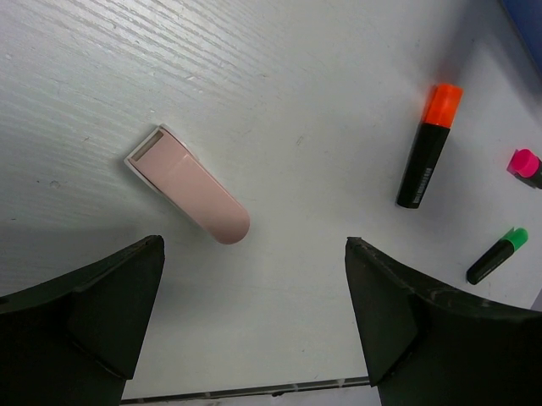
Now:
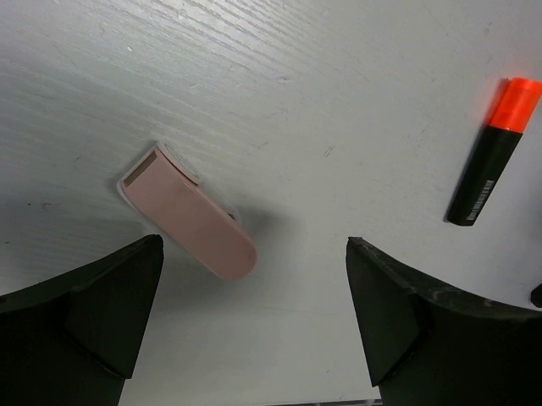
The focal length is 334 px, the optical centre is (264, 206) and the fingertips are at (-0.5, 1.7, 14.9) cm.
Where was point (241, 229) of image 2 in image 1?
[236, 200]
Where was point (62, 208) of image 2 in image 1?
[68, 186]
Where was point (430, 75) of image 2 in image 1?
[377, 79]
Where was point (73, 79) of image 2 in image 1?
[86, 66]
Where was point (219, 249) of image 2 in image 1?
[219, 216]
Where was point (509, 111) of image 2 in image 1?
[439, 110]
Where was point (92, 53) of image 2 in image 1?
[104, 45]
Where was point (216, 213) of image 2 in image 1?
[216, 184]
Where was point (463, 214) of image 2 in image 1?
[410, 198]
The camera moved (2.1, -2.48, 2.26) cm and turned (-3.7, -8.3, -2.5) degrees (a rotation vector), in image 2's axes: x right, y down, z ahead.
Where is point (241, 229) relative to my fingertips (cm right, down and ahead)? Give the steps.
Match in image 1: (236, 200)
Lens distortion: small
Corrected for the turn = (236, 200) rotated by (3.7, 8.3, 2.5) degrees = (285, 178)
Parallax in y = 178 - 229 = -51 px
Pixels from centre = 178 - 206 = -28 px
Depth = (focal length × move down - pixels from centre × move ahead) / parallax = (334 × (-2.48) - (-28) × 2.26) / (-51) = (-828.32 - (-63.28)) / (-51) = -765.04 / (-51) = 15.0 cm
Right of the camera = (x - centre x) × depth / focal length = (241 - 264) × 15.0 / 334 = -1.0 cm
Down from the camera = (y - centre y) × depth / focal length = (229 - 206) × 15.0 / 334 = 1.0 cm
Offset = (right, down, depth) - fingertips = (-1.0, 1.0, 15.0) - (-0.5, 1.7, 14.9) = (-0.5, -0.7, 0.1) cm
Between the fingers? maybe
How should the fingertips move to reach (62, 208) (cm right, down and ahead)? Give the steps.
Match in image 1: (68, 186)
Lens distortion: small
Corrected for the turn = (68, 186) rotated by (3.7, 8.3, 2.5) degrees = (129, 159)
Parallax in x = 129 - 62 = 67 px
Pixels from centre = 129 - 264 = -135 px
Depth = (focal length × move right - pixels from centre × move ahead) / parallax = (334 × 2.1 - (-135) × 2.26) / 67 = (701.4 - (-305.1)) / 67 = 1006.5 / 67 = 15.0 cm
Right of the camera ≈ -9.2 cm
Down from the camera ≈ 0.1 cm
Offset = (right, down, depth) - fingertips = (-9.2, 0.1, 15.0) - (-0.5, 1.7, 14.9) = (-8.7, -1.6, 0.1) cm
Between the fingers? no
